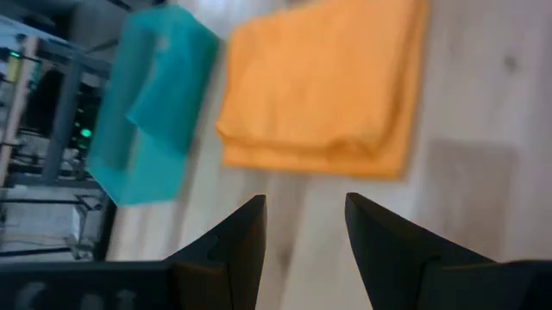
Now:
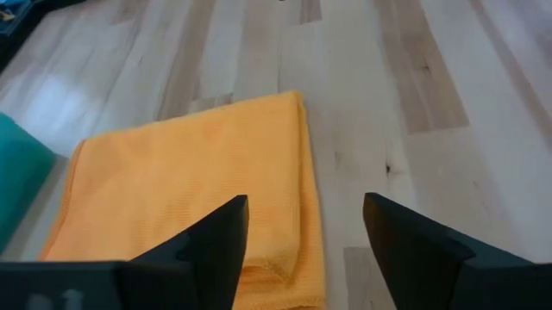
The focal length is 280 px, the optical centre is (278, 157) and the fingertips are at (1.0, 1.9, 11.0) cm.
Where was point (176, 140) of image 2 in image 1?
[301, 29]
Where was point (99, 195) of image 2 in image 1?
[247, 76]
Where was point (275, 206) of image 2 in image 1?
[372, 94]
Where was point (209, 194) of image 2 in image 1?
[322, 78]
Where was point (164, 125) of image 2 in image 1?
[292, 13]
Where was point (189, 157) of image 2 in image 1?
[310, 45]
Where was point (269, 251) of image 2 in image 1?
[359, 131]
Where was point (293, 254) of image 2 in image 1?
[378, 136]
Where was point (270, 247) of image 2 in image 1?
[360, 128]
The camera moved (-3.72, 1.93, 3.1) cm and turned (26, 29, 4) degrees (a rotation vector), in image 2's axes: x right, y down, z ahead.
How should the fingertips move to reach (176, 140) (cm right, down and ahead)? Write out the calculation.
Same point in image 1: (301, 29)
Lens distortion: small
With the camera's turn undone = (301, 29) rotated by (-26, -29, -4) degrees = (149, 165)
Parallax in x = 149 - 176 = -27 px
Pixels from centre = 149 - 278 = -129 px
Depth = (focal length × move right - pixels from centre × move ahead) / parallax = (280 × (-3.72) - (-129) × 3.1) / (-27) = (-1041.6 - (-399.9)) / (-27) = -641.7 / (-27) = 23.8 cm
Right of the camera = (x - centre x) × depth / focal length = (176 - 278) × 23.8 / 280 = -8.7 cm
Down from the camera = (y - centre y) × depth / focal length = (140 - 157) × 23.8 / 280 = -1.4 cm
From the fingertips = (right, down, depth) - fingertips = (-8.7, -1.4, 23.8) - (1.0, 1.9, 11.0) = (-9.7, -3.3, 12.8) cm
Is that point where the fingertips would close? no
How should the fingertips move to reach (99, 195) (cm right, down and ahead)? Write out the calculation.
Same point in image 1: (247, 76)
Lens distortion: small, but the parallax is too slight for a reliable depth
Depth ≈ 21.9 cm
Right of the camera = (x - centre x) × depth / focal length = (99 - 278) × 21.9 / 280 = -14.0 cm
Down from the camera = (y - centre y) × depth / focal length = (195 - 157) × 21.9 / 280 = 3.0 cm
From the fingertips = (right, down, depth) - fingertips = (-14.0, 3.0, 21.9) - (1.0, 1.9, 11.0) = (-15.0, 1.1, 10.9) cm
Is that point where the fingertips would close? no
